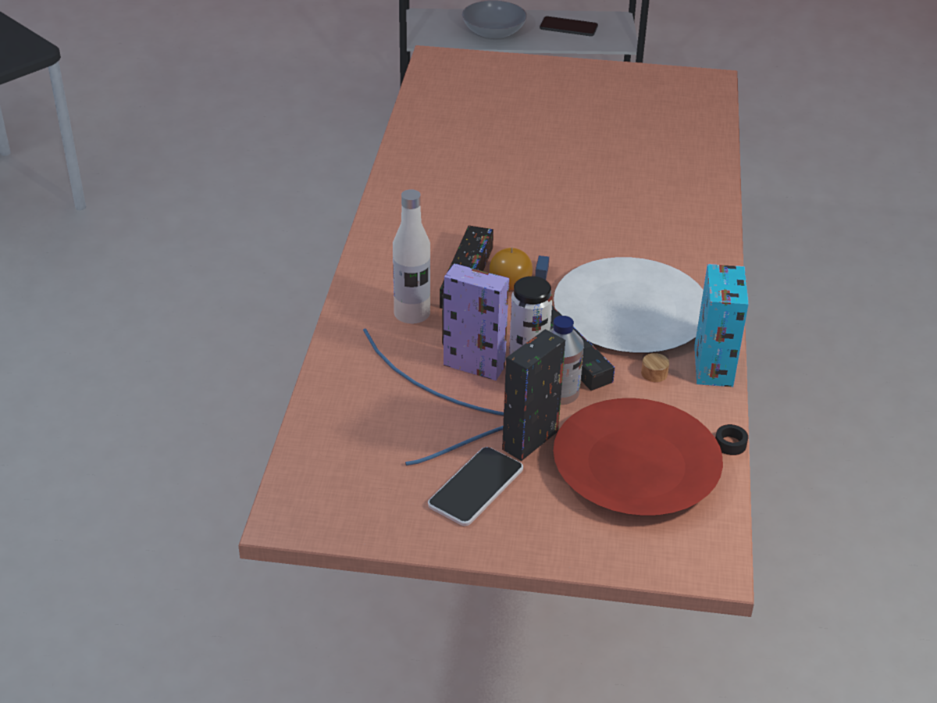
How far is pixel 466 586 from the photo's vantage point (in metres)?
2.72

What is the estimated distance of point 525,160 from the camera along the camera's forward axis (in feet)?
8.78

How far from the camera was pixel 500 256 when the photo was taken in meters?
2.32

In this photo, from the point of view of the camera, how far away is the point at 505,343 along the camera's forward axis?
216.3 centimetres

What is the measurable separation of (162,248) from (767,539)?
67.38 inches

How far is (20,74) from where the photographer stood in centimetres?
337.2

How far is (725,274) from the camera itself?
2120 mm

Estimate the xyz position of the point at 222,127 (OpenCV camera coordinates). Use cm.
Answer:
(-71.6, -65.2, 405.1)

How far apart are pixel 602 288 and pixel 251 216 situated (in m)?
1.59

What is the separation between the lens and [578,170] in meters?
2.65

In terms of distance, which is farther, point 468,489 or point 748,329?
point 748,329

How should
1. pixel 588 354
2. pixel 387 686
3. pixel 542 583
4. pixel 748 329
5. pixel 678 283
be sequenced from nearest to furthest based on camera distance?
1. pixel 542 583
2. pixel 588 354
3. pixel 678 283
4. pixel 387 686
5. pixel 748 329

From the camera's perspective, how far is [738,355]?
212.7cm

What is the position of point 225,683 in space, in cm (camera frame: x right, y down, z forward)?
(-44.3, 60.4, 253.3)

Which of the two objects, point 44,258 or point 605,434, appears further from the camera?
point 44,258

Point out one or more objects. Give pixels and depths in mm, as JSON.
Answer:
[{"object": "box", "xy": [475, 321], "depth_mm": 2115}]

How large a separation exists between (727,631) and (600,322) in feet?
2.42

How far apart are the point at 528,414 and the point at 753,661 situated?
0.90 metres
